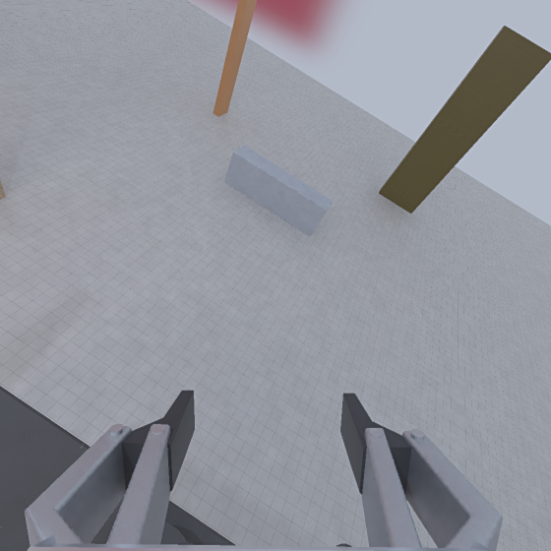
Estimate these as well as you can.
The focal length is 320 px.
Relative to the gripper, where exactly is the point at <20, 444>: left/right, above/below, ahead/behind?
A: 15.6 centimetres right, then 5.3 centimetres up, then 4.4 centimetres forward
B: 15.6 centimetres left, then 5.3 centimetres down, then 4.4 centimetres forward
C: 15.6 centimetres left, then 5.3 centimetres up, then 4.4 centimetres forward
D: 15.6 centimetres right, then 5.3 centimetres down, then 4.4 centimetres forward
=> B
